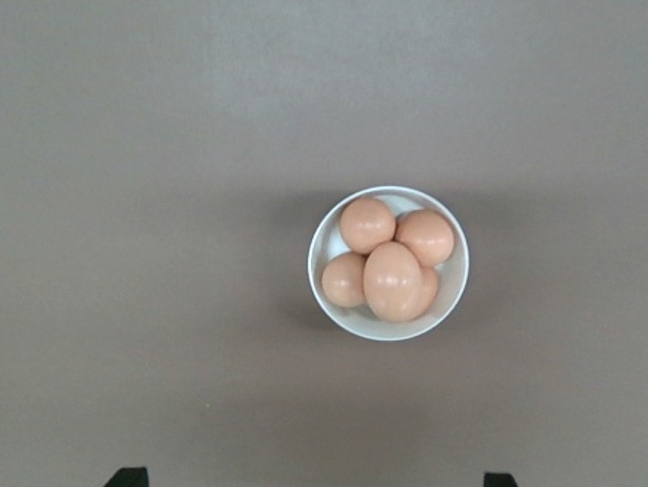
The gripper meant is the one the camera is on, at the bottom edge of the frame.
(1) Tell me how much farther the gripper must advance to line up with the white bowl seen at [402, 200]. Answer in a sentence.
Solution: Depth-wise, along the approach, the white bowl seen at [402, 200] lies in front of the fingers by 11 in.
(2) Please report the distance between the fingertips and the egg seen at [365, 223]. Reply in plain English.
Solution: Distance from the fingertips to the egg seen at [365, 223]: 10 in.
(3) Operator check: the white bowl seen at [402, 200] left or right of TCP? Answer in a sentence.
Solution: With the gripper as reference, the white bowl seen at [402, 200] sits to the right.
(4) In its own camera frame, must the tool tip rise or drop to point straight at the white bowl seen at [402, 200]? Answer in a sentence.
Solution: To face the white bowl seen at [402, 200] head-on, the arm should shift in its camera frame up.
